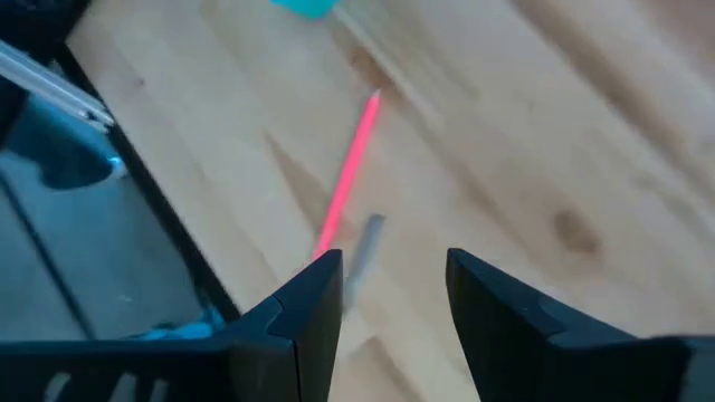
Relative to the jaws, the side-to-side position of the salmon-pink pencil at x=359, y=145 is 0.6 in to the left.
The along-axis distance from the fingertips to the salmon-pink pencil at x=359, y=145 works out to 6.8 in.
